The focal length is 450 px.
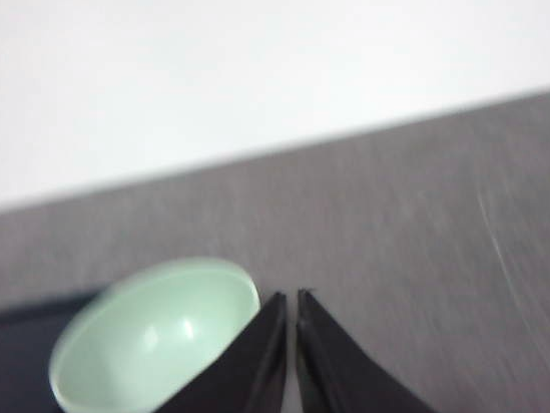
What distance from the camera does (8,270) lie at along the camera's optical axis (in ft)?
1.865

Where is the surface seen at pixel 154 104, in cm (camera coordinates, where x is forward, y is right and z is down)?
(72.0, -18.9, -16.1)

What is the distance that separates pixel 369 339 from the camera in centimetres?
32.4

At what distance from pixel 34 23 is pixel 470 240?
66.0 cm

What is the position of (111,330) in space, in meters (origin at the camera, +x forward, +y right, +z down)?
(0.344, -0.121, 0.092)

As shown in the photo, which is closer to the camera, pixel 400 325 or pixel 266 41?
pixel 400 325

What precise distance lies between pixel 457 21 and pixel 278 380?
2.266 ft

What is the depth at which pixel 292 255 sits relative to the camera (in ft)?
1.468

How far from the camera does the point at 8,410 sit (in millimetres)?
343

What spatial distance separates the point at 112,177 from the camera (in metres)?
0.776

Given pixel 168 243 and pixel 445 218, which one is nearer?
pixel 445 218

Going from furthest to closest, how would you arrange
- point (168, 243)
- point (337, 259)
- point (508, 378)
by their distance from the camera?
point (168, 243) → point (337, 259) → point (508, 378)

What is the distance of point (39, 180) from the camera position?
2.563 ft

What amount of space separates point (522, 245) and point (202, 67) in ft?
1.674

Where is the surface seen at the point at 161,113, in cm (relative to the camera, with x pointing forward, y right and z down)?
(72.5, -18.0, -14.8)

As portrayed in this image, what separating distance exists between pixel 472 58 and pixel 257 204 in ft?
1.331

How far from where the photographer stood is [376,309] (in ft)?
1.147

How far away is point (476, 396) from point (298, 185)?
1.209 ft

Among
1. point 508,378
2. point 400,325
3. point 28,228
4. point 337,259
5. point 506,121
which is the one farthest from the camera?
point 28,228

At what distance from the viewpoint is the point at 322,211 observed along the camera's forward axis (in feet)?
1.693

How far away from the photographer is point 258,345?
0.093m

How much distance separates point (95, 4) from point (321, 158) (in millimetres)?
392

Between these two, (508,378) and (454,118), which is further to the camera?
(454,118)
